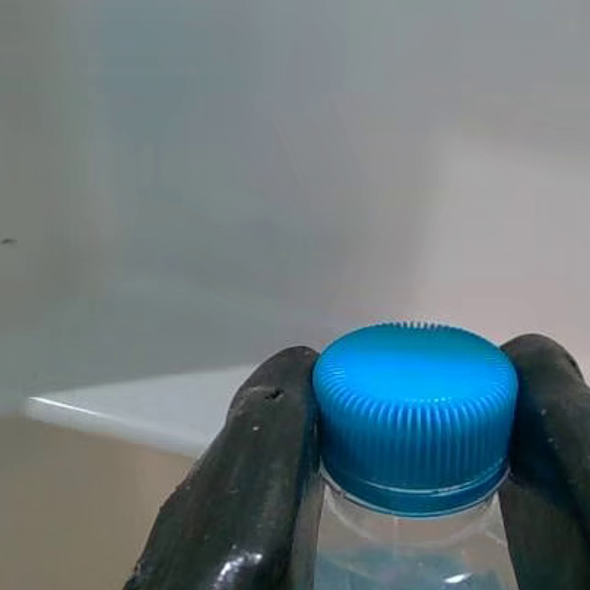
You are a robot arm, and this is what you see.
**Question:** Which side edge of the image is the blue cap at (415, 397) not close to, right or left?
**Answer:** Left

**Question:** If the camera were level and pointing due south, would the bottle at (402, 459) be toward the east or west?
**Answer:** West

